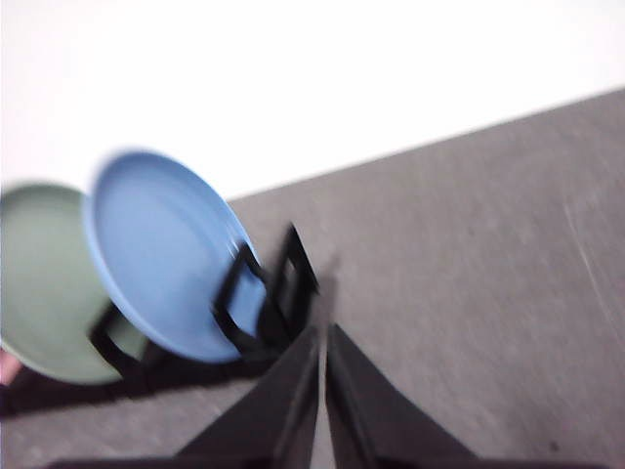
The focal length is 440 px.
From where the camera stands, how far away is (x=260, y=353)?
0.37 meters

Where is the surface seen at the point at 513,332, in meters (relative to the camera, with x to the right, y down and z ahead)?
(0.145, 0.075, 0.334)

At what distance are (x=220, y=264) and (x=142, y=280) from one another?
0.10 meters

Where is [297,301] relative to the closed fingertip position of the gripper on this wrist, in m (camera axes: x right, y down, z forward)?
(-0.022, 0.033, 0.282)

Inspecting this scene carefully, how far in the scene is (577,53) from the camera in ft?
2.05

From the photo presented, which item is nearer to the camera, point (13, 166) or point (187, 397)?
point (187, 397)

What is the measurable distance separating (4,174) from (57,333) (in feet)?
1.82

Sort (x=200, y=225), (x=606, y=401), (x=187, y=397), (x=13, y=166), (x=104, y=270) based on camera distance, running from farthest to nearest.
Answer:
(x=13, y=166)
(x=200, y=225)
(x=187, y=397)
(x=104, y=270)
(x=606, y=401)

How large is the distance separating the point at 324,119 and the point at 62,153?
461 millimetres

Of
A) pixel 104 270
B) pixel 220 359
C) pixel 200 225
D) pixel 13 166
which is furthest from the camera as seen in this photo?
pixel 13 166

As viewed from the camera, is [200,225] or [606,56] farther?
[606,56]

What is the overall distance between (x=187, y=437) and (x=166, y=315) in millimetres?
97

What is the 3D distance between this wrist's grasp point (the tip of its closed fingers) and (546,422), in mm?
215

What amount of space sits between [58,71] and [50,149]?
14.0 cm

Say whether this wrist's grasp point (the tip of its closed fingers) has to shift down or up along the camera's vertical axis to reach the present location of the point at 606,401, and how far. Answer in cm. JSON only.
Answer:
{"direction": "down", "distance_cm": 7.2}

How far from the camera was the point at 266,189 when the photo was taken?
2.550 feet

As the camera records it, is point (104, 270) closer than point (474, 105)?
Yes

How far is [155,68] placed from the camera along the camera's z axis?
2.249ft

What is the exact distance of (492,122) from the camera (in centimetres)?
68.8

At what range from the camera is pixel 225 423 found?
75mm

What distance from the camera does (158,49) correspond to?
67.0 centimetres

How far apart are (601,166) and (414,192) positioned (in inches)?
8.29

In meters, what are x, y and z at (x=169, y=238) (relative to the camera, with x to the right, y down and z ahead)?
(-0.139, 0.005, 0.407)

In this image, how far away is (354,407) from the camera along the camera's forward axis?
3.11 inches

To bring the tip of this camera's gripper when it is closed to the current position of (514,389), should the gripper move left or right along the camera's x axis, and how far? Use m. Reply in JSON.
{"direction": "right", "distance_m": 0.127}

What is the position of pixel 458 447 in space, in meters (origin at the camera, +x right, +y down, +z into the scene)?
(0.021, 0.033, 0.068)

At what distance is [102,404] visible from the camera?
0.42 metres
